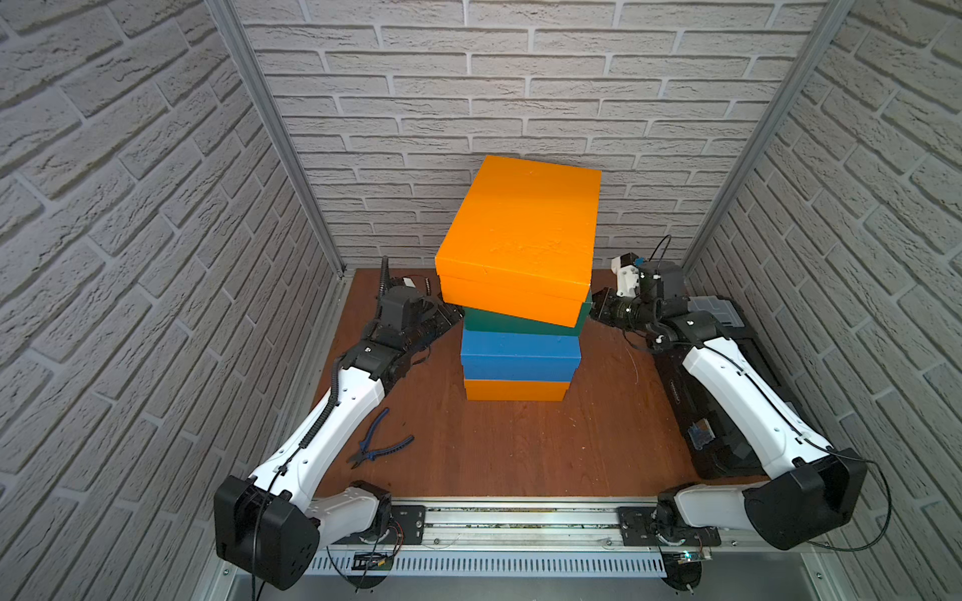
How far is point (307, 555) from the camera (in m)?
0.43
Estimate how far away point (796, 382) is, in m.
0.81
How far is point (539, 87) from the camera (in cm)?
83.1
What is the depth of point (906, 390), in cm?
59.4
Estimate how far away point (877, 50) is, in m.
0.65
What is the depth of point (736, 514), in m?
0.52
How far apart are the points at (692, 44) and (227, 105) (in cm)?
97.5
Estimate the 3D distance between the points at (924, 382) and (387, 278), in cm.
89.0
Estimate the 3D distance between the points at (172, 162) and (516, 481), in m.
0.89
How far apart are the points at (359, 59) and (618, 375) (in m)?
0.98
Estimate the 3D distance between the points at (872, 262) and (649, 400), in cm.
51.5
